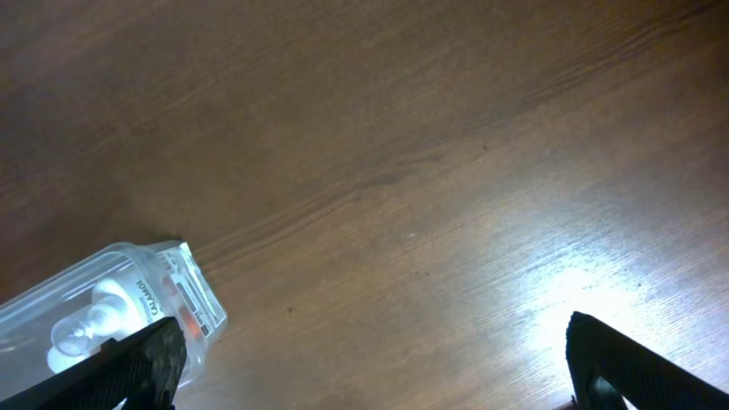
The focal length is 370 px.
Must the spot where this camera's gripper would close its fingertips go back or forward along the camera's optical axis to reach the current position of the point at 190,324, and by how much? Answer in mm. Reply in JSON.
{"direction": "forward", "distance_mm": 234}

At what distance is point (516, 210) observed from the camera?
1.280 ft

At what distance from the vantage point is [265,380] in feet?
1.344

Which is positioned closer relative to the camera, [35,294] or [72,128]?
[35,294]

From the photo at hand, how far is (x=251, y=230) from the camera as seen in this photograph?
39.6cm

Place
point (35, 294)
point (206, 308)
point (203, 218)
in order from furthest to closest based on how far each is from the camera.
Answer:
point (203, 218) → point (206, 308) → point (35, 294)

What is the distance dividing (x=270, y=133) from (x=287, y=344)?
0.230 metres

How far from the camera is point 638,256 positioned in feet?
1.286

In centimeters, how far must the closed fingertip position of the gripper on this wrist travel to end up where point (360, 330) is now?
32.5

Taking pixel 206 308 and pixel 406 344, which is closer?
pixel 206 308

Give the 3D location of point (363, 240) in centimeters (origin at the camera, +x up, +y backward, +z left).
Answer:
(-3.9, -39.5, -0.3)

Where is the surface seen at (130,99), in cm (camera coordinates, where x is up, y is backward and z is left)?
(11.1, -38.9, 24.5)

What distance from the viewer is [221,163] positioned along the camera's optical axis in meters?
0.392

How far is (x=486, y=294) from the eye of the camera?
15.66 inches

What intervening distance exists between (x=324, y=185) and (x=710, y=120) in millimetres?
407

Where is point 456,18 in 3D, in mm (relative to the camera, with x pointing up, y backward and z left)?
(190, -377, -97)

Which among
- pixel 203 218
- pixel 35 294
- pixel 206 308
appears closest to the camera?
pixel 35 294

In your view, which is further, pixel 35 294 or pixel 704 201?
pixel 704 201

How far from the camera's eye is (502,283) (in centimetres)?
39.7

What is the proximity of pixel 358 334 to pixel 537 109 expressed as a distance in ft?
0.999

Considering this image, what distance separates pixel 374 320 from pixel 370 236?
9.3cm

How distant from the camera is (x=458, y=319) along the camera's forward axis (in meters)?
0.400

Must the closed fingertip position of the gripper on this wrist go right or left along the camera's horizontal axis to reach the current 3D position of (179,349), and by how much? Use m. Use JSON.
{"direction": "left", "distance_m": 0.042}

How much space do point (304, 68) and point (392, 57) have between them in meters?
0.091

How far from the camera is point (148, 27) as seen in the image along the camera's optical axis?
38.3 centimetres

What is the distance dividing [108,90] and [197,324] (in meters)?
0.264

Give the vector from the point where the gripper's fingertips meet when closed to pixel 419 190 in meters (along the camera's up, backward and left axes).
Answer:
(0.049, -0.296, -0.062)
